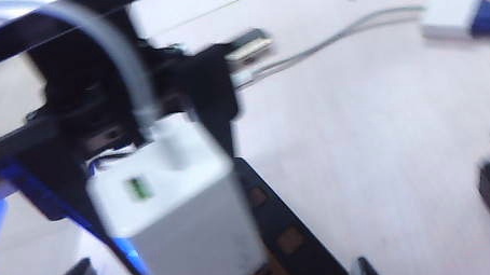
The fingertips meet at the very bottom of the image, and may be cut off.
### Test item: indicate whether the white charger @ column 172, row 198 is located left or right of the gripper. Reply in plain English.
It's left for the white charger @ column 172, row 198.

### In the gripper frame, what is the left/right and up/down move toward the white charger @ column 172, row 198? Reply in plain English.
Shift 1.0 in left and 1.6 in down.

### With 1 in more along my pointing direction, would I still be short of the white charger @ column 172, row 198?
Yes

